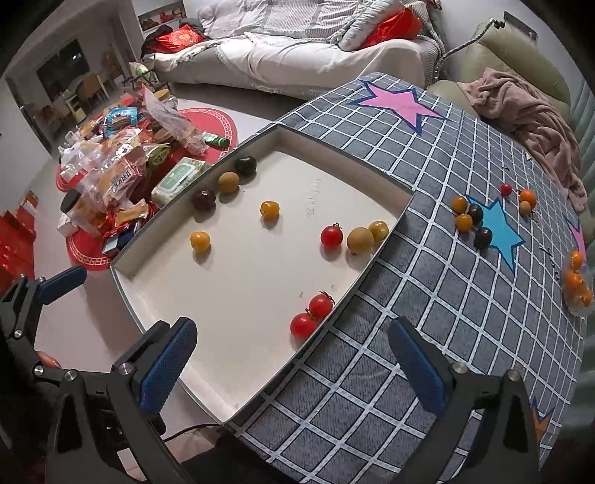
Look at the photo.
Operator: Depth estimate for the grey checked cloth at column 427, row 298, please. A rough figure will do. If something is missing from the image, reply 'absent'.
Robot: 20 cm
Operator: From where this photo was taken, how far away is the red tomato at column 331, row 236? A rough figure will do. If something is missing from the image, reply 'absent'.
Robot: 22 cm
Operator: Can you see the brown fruit? Reply YES or NO.
Robot: YES
